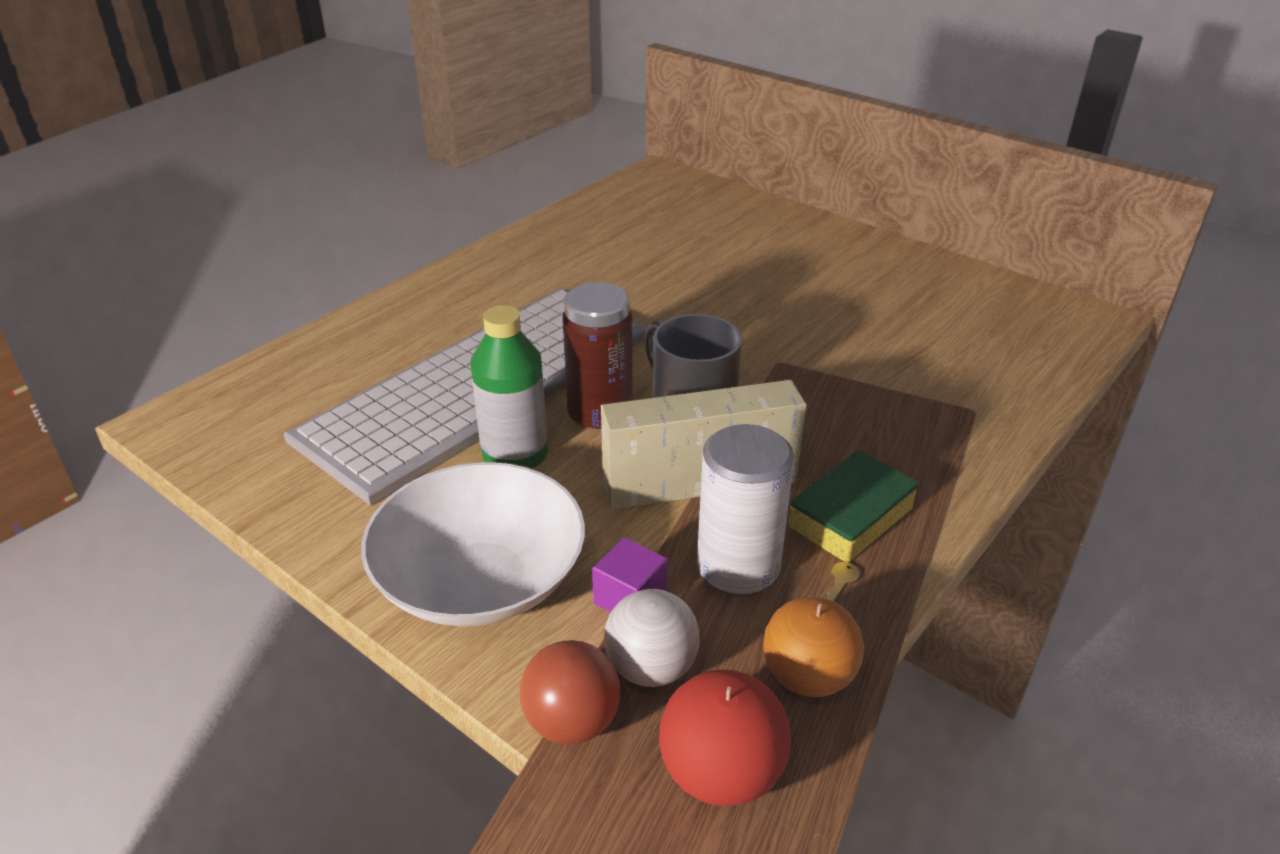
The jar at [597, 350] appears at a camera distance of 877 mm.
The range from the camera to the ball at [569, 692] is 626 mm.
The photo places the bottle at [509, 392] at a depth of 834 mm.
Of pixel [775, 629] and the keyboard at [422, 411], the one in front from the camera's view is pixel [775, 629].
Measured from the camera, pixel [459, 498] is 822 mm away.
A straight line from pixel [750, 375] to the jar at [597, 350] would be 199 mm long.
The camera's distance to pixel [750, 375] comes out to 1008 mm.
